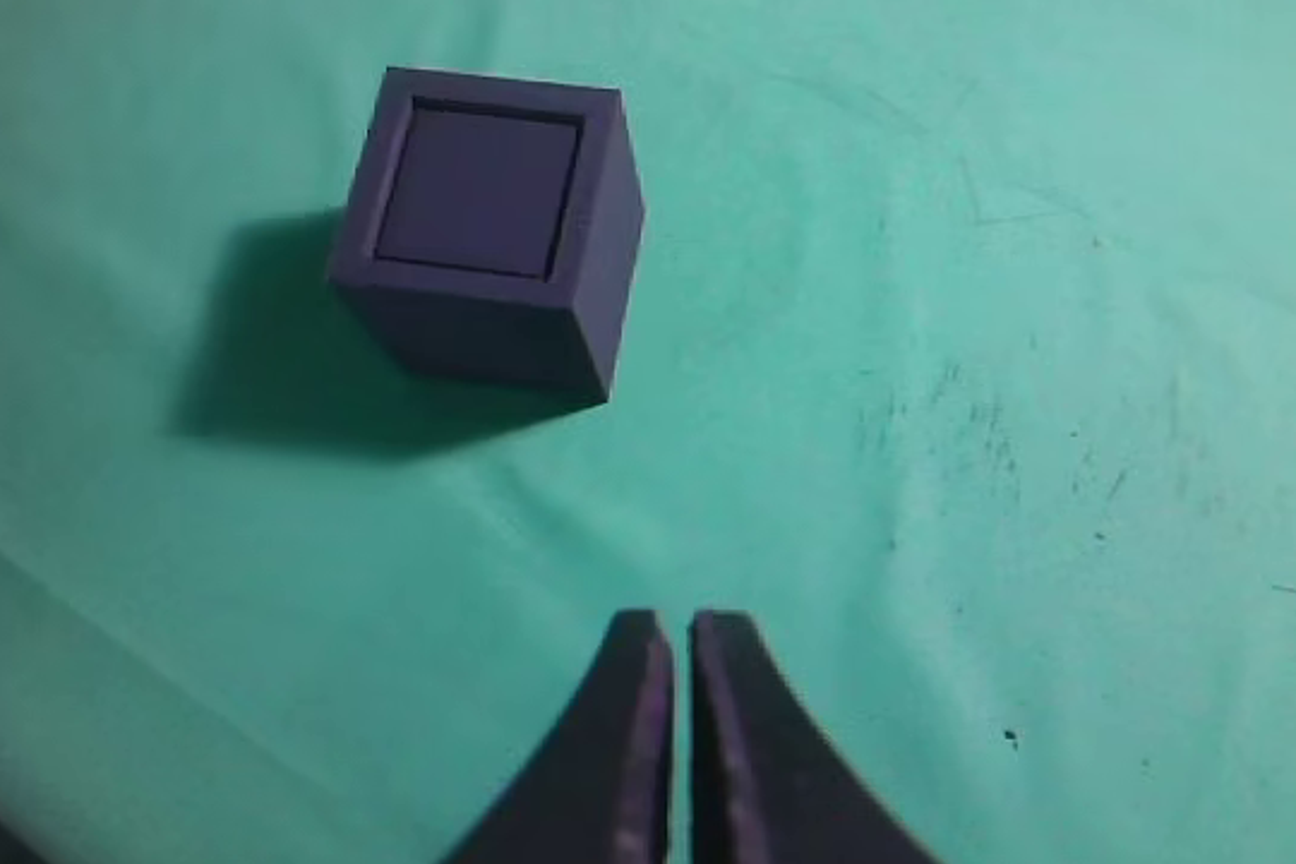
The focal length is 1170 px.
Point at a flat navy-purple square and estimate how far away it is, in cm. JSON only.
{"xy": [474, 190], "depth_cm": 37.6}
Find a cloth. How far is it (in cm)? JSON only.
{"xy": [985, 423], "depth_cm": 41.6}
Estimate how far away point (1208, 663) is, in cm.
37.7
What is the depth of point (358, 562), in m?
0.413
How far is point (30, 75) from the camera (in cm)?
51.1
